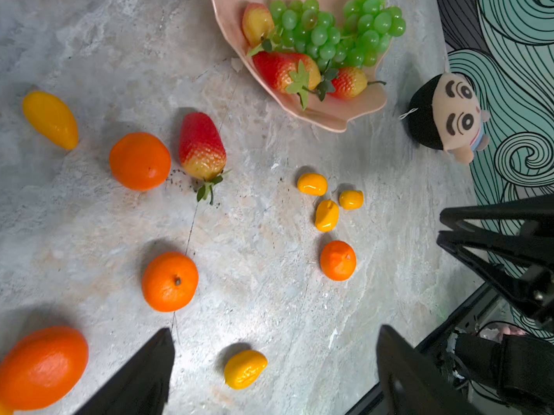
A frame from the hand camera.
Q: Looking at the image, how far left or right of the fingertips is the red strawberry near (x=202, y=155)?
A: Just about 6.1 centimetres to the left.
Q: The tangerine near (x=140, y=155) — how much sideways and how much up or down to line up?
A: Needs 10.1 centimetres to the left and 2.0 centimetres up to point at the tangerine near (x=140, y=155).
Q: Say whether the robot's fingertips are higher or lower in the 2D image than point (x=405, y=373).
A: The robot's fingertips are higher in the 2D image.
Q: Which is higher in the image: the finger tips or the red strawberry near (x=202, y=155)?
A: The red strawberry near (x=202, y=155) is higher in the image.
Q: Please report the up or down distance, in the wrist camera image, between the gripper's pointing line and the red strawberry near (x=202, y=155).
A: The red strawberry near (x=202, y=155) is 1.1 centimetres up.
